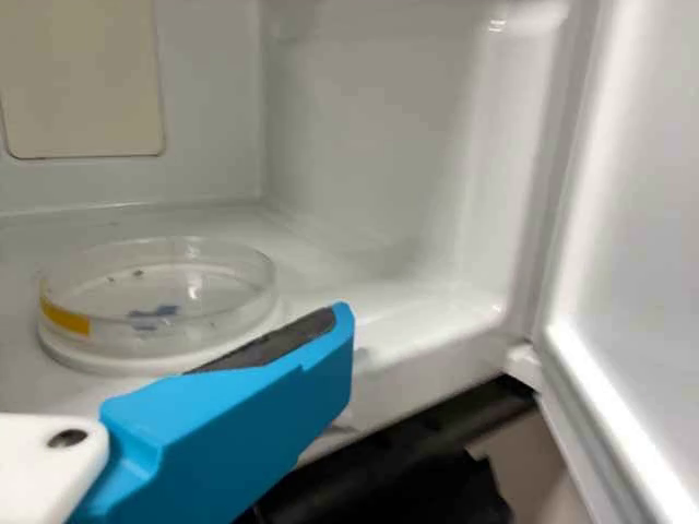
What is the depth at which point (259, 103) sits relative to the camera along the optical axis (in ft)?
1.26

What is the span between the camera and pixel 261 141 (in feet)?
1.29

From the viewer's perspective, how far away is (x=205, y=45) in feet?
1.16

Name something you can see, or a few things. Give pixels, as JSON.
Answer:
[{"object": "petri dish", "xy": [158, 300]}]
